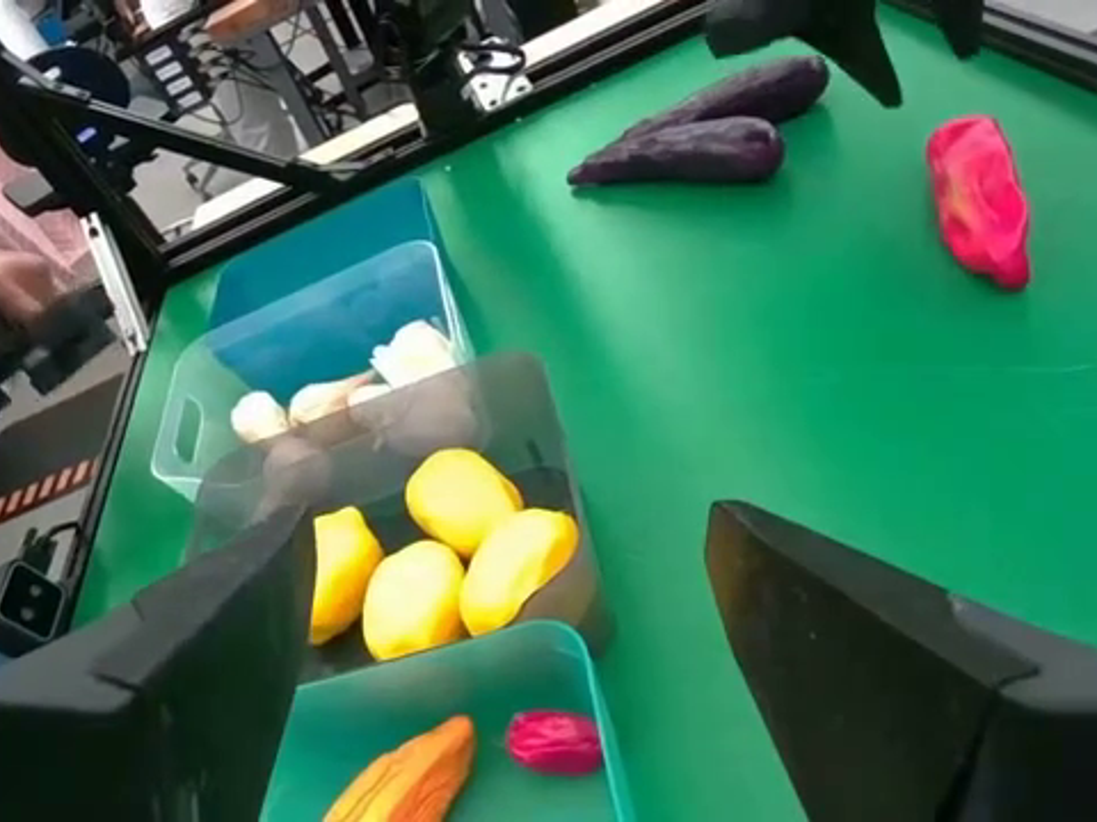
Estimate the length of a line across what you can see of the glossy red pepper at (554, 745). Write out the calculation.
Real span ≈ 2.4 cm
Edge pixels: (551, 773), (558, 711)
Span in the image = √((558 − 551)² + (773 − 711)²) = 62 px
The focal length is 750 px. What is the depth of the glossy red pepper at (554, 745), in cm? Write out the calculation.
Depth = focal length × real span ÷ span in the image = 750 × 2.4 ÷ 62 = 29.0 cm
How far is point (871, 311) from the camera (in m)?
0.422
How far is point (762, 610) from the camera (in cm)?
9.3
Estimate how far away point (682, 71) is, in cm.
71.4
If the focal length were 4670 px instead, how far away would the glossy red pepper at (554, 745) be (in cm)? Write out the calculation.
Depth = focal length × real span ÷ span in the image = 4670 × 2.4 ÷ 62 = 180.8 cm
